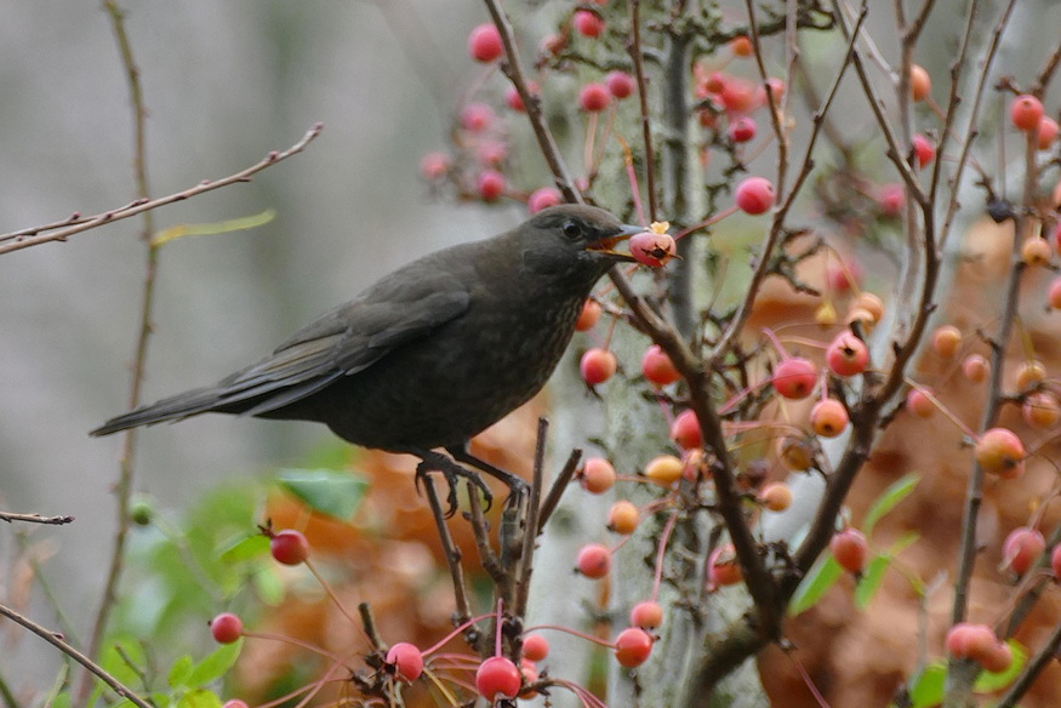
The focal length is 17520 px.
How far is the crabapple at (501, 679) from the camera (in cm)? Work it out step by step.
Edges: (475, 679), (521, 679)
Actual span ≈ 2.0 cm
Span in the image = 521 - 475 = 46 px
Distance = focal length * actual span / span in the image = 17520 * 2.0 / 46 = 761.7 cm
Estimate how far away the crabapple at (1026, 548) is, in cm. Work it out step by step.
Edges: (1021, 526), (1021, 576)
Actual span ≈ 2.1 cm
Span in the image = 576 - 526 = 50 px
Distance = focal length * actual span / span in the image = 17520 * 2.1 / 50 = 735.8 cm
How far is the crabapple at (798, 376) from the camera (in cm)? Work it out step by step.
Edges: (771, 378), (818, 378)
Actual span ≈ 2.0 cm
Span in the image = 818 - 771 = 47 px
Distance = focal length * actual span / span in the image = 17520 * 2.0 / 47 = 745.5 cm
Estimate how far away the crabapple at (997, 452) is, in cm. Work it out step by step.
Edges: (974, 453), (1026, 453)
Actual span ≈ 2.2 cm
Span in the image = 1026 - 974 = 52 px
Distance = focal length * actual span / span in the image = 17520 * 2.2 / 52 = 741.2 cm
